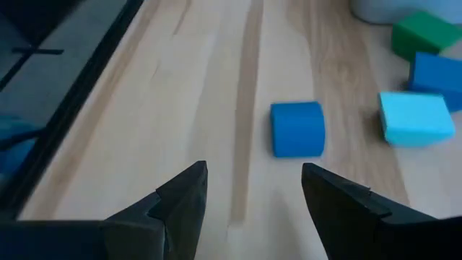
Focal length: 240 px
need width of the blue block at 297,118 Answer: I'd put it at 3.1 centimeters.
